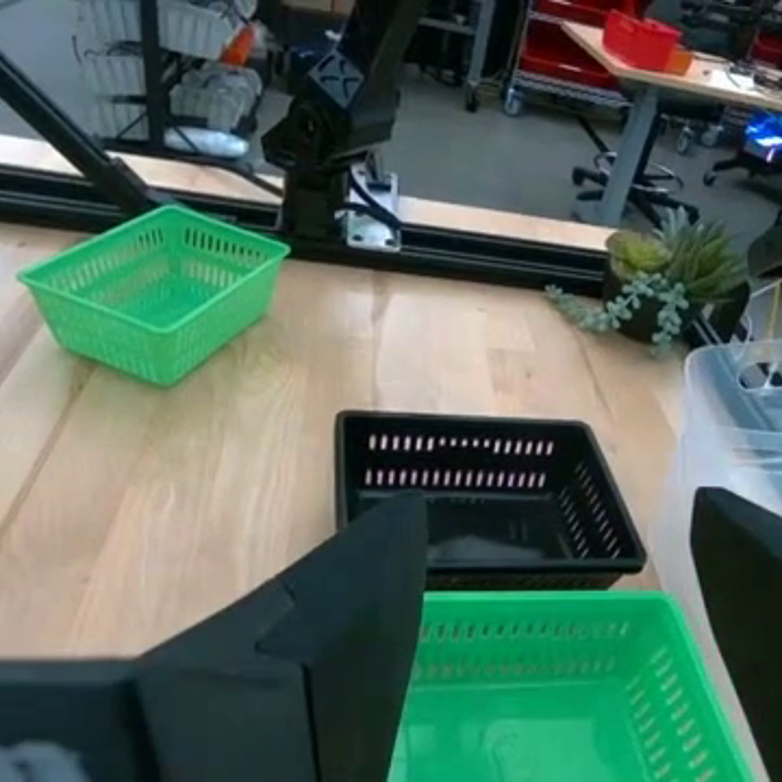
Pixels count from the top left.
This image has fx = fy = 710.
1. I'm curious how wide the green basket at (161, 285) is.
~164 mm.
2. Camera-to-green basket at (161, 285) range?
~556 mm.
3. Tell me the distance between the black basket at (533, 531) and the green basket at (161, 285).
~357 mm.
